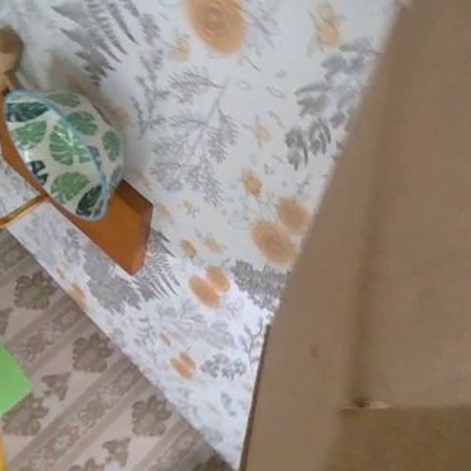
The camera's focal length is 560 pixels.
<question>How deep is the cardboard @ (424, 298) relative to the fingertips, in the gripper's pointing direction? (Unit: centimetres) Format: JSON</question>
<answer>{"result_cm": 3}</answer>
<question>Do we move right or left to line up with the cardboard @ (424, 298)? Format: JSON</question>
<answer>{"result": "right"}</answer>
